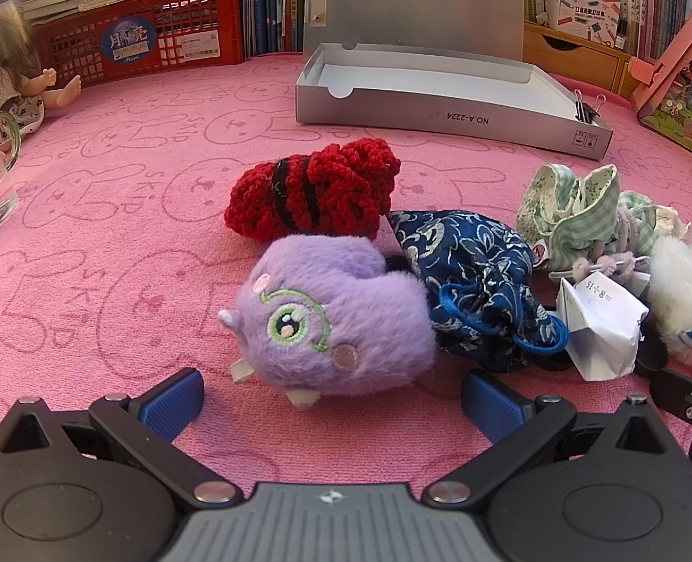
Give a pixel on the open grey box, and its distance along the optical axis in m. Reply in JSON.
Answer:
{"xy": [440, 102], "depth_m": 0.298}

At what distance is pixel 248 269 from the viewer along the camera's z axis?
19.4 cm

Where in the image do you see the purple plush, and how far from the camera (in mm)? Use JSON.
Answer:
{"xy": [328, 303], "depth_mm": 133}

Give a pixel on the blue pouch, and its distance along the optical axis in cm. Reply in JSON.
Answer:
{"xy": [471, 277], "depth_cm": 15.1}

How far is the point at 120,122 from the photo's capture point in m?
0.34

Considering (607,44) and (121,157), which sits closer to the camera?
(121,157)

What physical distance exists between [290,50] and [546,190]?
0.47 metres

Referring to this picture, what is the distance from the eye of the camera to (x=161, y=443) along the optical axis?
7.2 cm

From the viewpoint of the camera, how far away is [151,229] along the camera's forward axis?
0.22 meters

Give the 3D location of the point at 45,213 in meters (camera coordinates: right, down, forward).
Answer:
(-0.224, -0.051, 0.232)

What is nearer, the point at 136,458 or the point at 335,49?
the point at 136,458

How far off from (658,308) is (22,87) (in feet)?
2.15

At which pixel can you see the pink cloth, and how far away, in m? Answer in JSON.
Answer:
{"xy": [94, 265], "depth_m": 0.193}

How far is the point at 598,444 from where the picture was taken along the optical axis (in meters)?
0.07

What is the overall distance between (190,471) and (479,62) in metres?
0.54

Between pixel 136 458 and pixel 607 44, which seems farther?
pixel 607 44

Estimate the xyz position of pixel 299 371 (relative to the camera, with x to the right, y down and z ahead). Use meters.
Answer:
(-0.015, 0.029, 0.125)

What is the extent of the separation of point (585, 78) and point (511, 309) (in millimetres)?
595

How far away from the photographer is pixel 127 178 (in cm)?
26.1

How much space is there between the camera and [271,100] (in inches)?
14.45

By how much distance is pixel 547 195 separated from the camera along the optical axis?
0.621 feet
